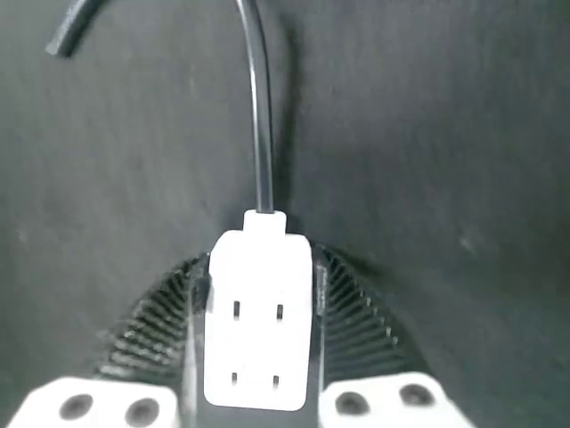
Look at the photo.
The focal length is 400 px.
Euclidean distance the surface at (221, 217) to the white outlet socket at (257, 330) (cm):
3.4
depth at the white outlet socket at (257, 330) (cm):
11.6
range to the surface at (221, 217) (cm):
12.0
the surface at (274, 411) depth beyond the surface at (516, 344) (cm):
2.3
depth to the surface at (232, 263) (cm):
11.3
distance camera to the surface at (486, 332) (cm):
11.7
camera range to the surface at (288, 352) (cm):
11.6
